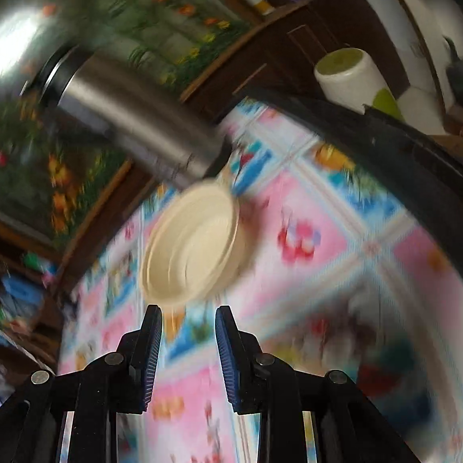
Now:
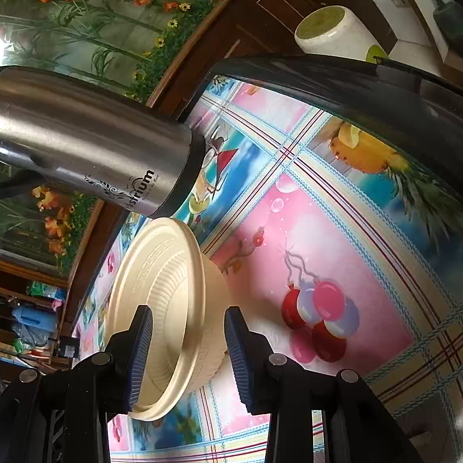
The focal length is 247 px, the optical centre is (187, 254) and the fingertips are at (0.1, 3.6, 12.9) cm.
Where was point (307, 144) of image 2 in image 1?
[303, 153]
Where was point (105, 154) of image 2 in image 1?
[163, 137]
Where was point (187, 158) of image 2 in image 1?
[219, 153]
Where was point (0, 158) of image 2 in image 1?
[77, 123]
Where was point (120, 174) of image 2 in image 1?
[170, 154]
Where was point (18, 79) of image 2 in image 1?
[107, 65]
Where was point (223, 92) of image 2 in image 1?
[251, 112]
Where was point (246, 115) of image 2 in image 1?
[265, 130]
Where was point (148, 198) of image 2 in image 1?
[185, 176]
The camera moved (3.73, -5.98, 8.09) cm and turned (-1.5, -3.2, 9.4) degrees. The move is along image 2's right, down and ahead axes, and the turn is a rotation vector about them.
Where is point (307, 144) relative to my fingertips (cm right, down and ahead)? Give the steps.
Same point in image 1: (303, 153)
Lens distortion: too large to triangulate
Depth by eye ≈ 13.0 cm
Right of the camera ≈ 7.5 cm
Down from the camera ≈ -6.9 cm
From the fingertips = (right, down, depth) − fingertips = (7.5, -6.9, 13.0) − (0.1, 3.6, 12.9) = (7.4, -10.5, 0.1) cm
Would closing now pinch that exact spot? no
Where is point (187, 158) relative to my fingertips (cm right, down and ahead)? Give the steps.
Same point in image 1: (219, 153)
Lens distortion: small
Without the rotation = (219, 153) rotated by (1.5, 3.2, -9.4) degrees = (216, 140)
Disparity in x = 216 − 187 = 29 px
Pixels from centre = 216 − 187 = 29 px
Depth = (focal length × move right − pixels from centre × move ahead) / disparity = (247 × 3.73 − 29 × 8.09) / 29 = (921.31 − 234.61) / 29 = 686.7 / 29 = 23.7 cm
Right of the camera ≈ 0.1 cm
Down from the camera ≈ -9.7 cm
From the fingertips = (right, down, depth) − fingertips = (0.1, -9.7, 23.7) − (0.1, 3.6, 12.9) = (0.0, -13.3, 10.8) cm
Would closing now pinch that exact spot? no
